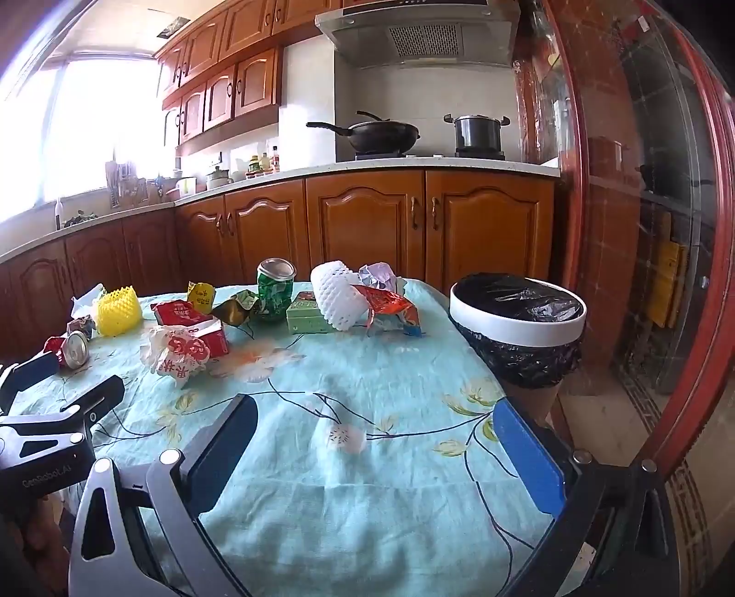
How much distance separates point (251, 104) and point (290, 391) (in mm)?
1660

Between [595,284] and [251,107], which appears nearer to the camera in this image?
[595,284]

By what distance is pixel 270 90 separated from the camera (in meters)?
1.085

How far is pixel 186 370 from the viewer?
0.223m

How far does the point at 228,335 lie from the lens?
349 millimetres

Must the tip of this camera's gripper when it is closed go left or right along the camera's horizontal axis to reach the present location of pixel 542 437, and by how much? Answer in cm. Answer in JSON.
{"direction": "right", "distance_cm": 5.3}

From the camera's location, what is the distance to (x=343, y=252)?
105.2 centimetres

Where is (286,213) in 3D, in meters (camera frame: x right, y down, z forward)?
(-0.354, -0.414, 1.056)

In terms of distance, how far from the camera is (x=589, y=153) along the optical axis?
1.771ft

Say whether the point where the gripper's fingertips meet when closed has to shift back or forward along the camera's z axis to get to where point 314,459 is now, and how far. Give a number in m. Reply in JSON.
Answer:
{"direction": "forward", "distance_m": 0.035}

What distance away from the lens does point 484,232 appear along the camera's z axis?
2.868ft

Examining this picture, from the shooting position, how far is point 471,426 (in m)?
0.188

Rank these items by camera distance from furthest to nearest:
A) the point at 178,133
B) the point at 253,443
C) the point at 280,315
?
the point at 178,133, the point at 280,315, the point at 253,443

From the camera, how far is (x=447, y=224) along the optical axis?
0.902 m

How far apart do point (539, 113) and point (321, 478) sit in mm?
1580

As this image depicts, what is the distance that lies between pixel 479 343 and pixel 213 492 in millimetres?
300

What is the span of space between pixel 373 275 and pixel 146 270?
1.436 m

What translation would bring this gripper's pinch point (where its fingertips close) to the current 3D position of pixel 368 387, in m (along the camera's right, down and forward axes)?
(-0.006, 0.026, 0.109)

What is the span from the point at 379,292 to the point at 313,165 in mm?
1199

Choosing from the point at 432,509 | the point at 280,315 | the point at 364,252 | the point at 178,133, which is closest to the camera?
the point at 432,509

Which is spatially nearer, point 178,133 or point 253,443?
point 253,443

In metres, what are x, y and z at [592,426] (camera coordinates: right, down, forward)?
(0.535, 0.273, 0.499)

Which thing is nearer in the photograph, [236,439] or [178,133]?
[236,439]

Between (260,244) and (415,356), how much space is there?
107.7 centimetres

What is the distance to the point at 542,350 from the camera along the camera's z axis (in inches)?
10.84

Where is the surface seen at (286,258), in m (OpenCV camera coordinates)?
(-0.366, -0.239, 1.136)

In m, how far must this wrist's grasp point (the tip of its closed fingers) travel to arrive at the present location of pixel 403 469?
0.068
